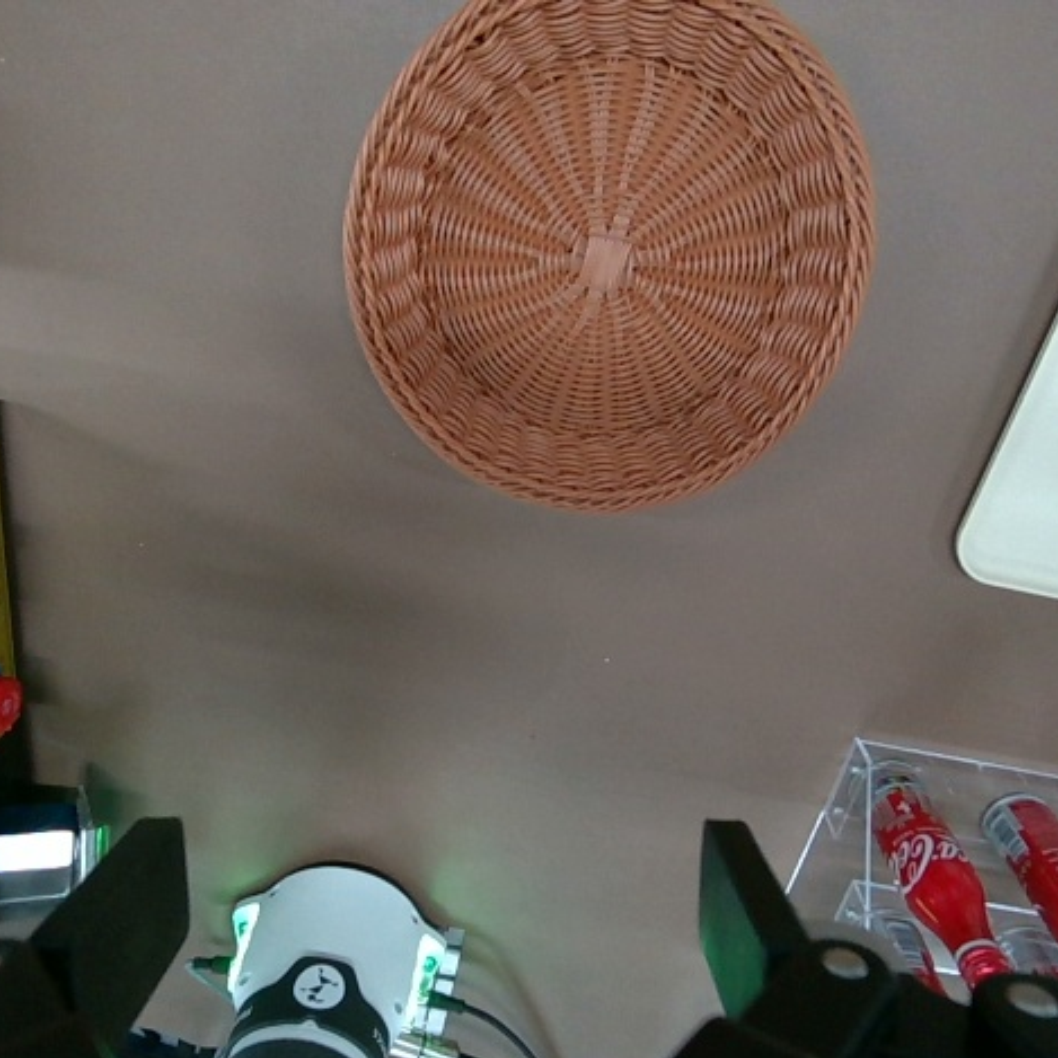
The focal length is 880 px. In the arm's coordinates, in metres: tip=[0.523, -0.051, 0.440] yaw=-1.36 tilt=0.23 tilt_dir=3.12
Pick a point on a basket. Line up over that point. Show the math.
Basket: pixel (610, 244)
Spot straight below the gripper: (528, 379)
Offset right in the image ~ 0.050 m
Offset up in the image ~ 0.081 m
Image right, in the arm's axes = (cos(yaw), sin(yaw)) = (cos(-1.36), sin(-1.36)) = (0.209, -0.978)
Image up, in the arm's axes = (-sin(yaw), cos(yaw)) = (0.978, 0.209)
Move = offset right * image right + offset up * image up = 0.050 * (0.209, -0.978) + 0.081 * (0.978, 0.209) = (0.090, -0.032) m
Goal = tip + move = (0.523, -0.051) + (0.090, -0.032) = (0.613, -0.083) m
Length of the move = sqrt(0.090**2 + (-0.032)**2) = 0.096 m
Already lined up (within 0.02 m)? 0.096 >= 0.02, so no
